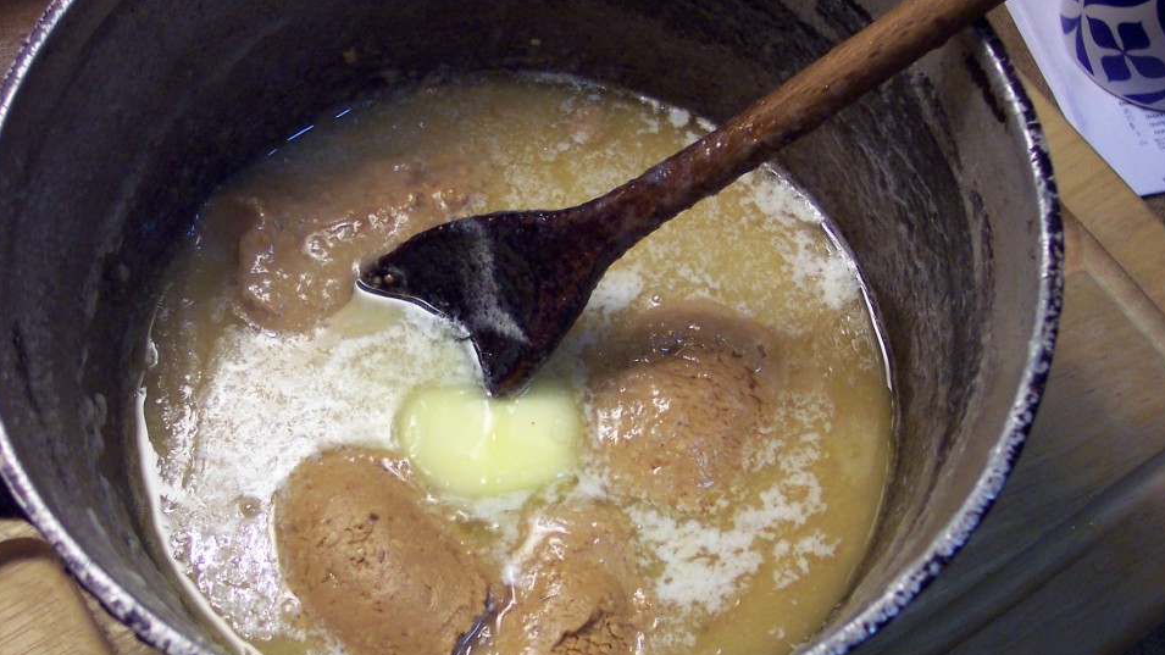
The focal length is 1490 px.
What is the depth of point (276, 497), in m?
0.35
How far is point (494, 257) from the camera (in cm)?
35.9
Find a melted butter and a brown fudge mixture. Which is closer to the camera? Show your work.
Melted butter: at (405, 349), depth ≈ 37.4 cm
Brown fudge mixture: at (376, 561), depth ≈ 33.2 cm
Comparison: 33.2 < 37.4
Closer to the camera: brown fudge mixture
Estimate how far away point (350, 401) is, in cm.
36.5
